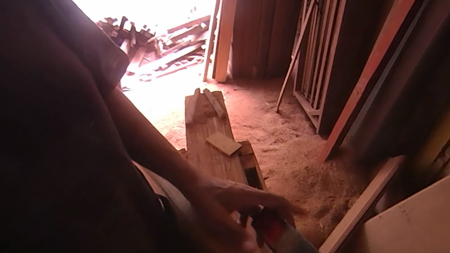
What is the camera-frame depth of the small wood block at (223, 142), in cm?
79.2
